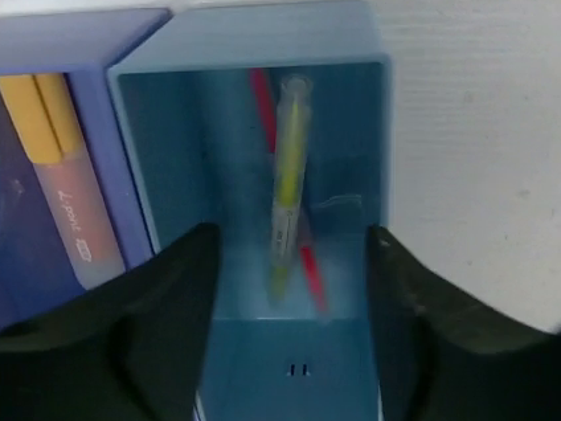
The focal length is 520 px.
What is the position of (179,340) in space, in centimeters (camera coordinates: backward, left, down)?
(-10.8, 2.0, 2.6)

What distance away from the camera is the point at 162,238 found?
171 mm

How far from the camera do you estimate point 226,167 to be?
23.0 cm

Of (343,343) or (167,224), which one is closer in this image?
(167,224)

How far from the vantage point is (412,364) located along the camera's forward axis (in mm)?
76

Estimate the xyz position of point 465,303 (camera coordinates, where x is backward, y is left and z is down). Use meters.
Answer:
(-0.087, -0.031, 0.016)

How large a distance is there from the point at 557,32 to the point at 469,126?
4.8cm

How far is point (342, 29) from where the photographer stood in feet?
0.495

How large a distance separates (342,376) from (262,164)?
0.105 meters

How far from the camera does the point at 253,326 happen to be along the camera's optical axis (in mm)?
278

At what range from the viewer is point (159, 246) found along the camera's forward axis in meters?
0.168

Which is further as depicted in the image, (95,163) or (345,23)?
(95,163)

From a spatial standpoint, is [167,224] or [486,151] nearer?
[167,224]

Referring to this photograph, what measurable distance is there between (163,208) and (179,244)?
1.89 inches

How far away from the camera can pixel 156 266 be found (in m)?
0.110

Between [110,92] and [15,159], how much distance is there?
0.098 m

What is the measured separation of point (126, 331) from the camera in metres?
0.080

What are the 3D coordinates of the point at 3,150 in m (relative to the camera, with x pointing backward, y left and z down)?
(-0.207, 0.108, -0.024)

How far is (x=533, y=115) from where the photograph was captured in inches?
8.08

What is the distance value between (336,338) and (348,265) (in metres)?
0.039

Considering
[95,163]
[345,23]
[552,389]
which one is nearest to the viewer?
[552,389]

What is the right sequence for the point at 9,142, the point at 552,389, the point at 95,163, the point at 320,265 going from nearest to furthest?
the point at 552,389, the point at 9,142, the point at 95,163, the point at 320,265

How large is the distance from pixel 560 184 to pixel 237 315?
0.170 meters
